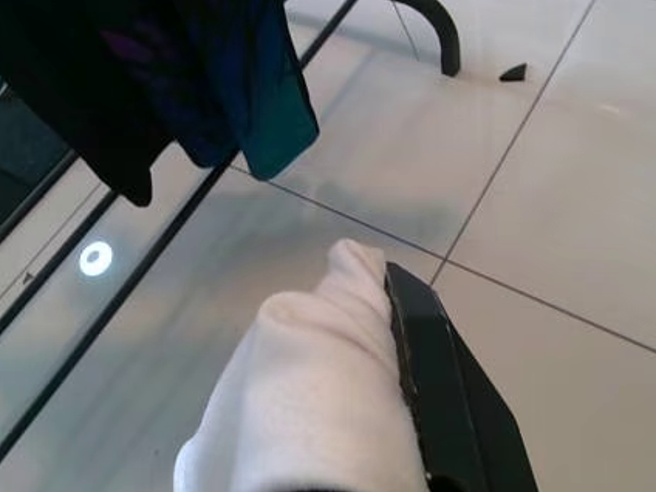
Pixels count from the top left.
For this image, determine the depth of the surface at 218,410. 8.7 cm
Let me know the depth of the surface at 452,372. 7.9 cm
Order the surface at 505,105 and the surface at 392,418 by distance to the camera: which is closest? the surface at 392,418
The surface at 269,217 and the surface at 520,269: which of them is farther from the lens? the surface at 269,217
